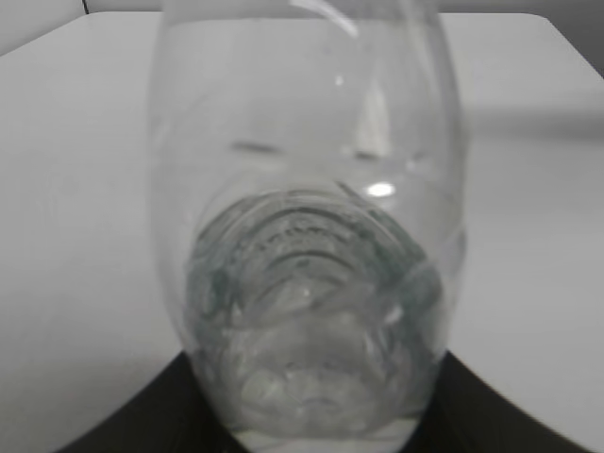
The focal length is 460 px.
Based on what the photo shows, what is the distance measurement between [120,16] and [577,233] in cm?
57.7

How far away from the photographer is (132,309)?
197 mm

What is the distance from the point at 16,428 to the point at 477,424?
0.498 ft

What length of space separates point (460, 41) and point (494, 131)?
19.1cm

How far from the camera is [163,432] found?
0.233ft

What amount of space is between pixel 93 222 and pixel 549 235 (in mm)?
229

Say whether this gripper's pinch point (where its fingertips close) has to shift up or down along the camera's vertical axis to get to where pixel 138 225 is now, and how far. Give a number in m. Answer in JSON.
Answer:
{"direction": "up", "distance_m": 0.028}

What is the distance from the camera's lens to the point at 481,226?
0.760 ft

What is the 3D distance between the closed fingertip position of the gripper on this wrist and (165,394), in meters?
0.047

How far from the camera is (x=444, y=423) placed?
7.5 cm

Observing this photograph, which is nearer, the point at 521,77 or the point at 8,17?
the point at 521,77

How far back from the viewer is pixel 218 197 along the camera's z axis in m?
0.274

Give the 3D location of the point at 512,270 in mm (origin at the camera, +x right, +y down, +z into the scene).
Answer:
(93, 26, 206)

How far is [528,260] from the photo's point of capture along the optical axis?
21.0cm

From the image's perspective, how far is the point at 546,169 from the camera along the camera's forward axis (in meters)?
0.269

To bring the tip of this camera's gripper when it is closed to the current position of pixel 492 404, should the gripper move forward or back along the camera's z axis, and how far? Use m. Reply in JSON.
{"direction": "back", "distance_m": 0.042}

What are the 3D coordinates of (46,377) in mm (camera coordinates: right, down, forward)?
(-93, 60, 170)

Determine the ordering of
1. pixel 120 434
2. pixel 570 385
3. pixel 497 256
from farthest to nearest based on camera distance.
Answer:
pixel 497 256 → pixel 570 385 → pixel 120 434

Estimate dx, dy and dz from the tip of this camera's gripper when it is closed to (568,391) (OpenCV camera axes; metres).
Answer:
(0.088, 0.026, 0.039)

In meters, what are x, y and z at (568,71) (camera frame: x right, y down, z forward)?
(0.217, -0.114, 0.382)

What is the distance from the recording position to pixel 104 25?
55.8 cm

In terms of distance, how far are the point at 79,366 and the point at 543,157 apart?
0.266 meters

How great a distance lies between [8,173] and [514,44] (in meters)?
0.430

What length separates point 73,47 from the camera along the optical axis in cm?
49.3

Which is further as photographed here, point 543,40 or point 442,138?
point 543,40

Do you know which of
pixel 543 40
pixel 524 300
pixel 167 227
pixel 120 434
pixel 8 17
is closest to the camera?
pixel 120 434

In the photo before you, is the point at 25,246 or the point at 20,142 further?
the point at 20,142
